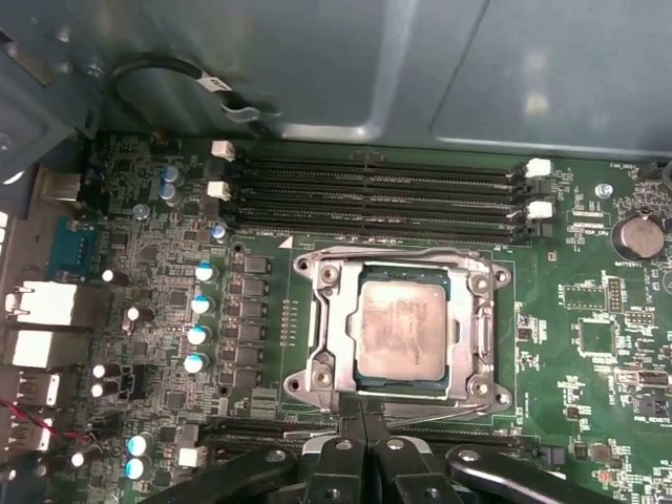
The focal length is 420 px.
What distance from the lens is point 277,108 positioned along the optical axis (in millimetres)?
192

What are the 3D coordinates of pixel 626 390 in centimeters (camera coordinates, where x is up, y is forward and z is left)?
(-6.1, 18.9, -13.4)

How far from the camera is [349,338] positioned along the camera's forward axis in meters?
0.19

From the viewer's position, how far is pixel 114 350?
19.2 cm

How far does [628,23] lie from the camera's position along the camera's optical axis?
0.12 metres

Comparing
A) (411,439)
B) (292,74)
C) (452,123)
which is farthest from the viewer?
(452,123)

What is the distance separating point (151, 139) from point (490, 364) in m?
0.19

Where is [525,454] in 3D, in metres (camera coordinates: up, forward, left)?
(-0.084, 0.176, -0.082)

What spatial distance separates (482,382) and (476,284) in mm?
44

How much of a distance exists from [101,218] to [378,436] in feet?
0.55

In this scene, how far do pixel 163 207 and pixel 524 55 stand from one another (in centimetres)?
16.8

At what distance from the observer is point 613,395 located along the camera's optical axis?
0.19m

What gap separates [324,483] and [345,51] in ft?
0.45

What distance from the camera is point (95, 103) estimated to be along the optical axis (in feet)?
0.56

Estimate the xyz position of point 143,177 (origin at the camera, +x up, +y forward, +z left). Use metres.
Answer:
(0.039, 0.208, 0.095)

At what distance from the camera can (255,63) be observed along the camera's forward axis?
0.16 metres

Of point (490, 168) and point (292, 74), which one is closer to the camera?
point (292, 74)

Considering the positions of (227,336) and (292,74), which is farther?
(227,336)

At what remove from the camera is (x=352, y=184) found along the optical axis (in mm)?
203

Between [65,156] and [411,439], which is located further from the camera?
[65,156]

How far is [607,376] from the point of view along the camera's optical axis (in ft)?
0.62

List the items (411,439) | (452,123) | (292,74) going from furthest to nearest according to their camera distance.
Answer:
(452,123), (292,74), (411,439)

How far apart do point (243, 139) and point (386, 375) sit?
136 millimetres
